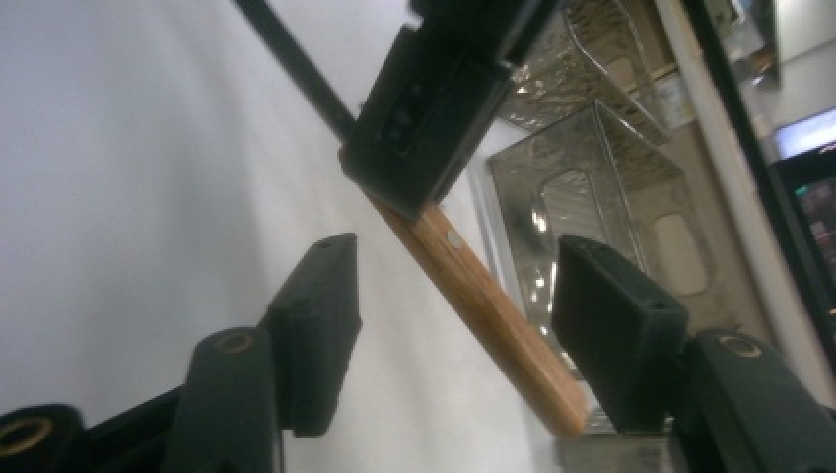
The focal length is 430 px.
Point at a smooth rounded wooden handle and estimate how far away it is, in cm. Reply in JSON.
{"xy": [529, 363], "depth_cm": 10.8}
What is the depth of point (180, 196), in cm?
13.4
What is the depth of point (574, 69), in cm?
27.6
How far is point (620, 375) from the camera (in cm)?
7.6
